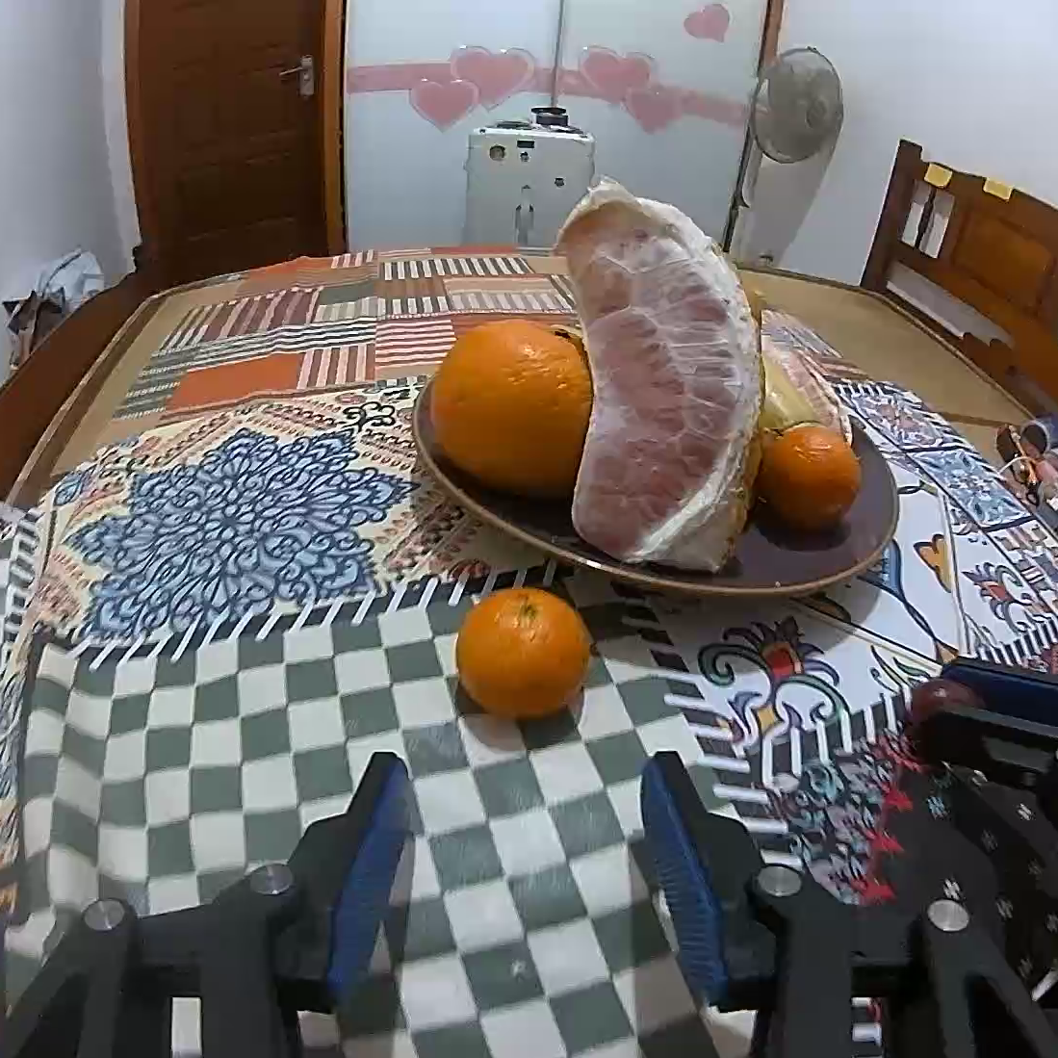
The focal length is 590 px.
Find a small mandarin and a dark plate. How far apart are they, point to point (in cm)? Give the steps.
Small mandarin: pixel (522, 652), depth ≈ 13.6 cm
Dark plate: pixel (864, 550), depth ≈ 17.4 cm
Gap in the image plane ≈ 11.7 cm
Depth gap = 17.4 - 13.6 = 3.8 cm
Total distance = √(gap in the image plane² + depth gap²) = √(11.7² + 3.8²) = 12.3 cm
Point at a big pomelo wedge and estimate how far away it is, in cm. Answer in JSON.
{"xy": [668, 380], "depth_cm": 14.9}
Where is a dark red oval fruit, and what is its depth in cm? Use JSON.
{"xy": [937, 698], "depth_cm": 14.0}
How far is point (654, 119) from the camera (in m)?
1.470
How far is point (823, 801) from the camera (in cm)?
13.6
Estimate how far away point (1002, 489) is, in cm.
26.2
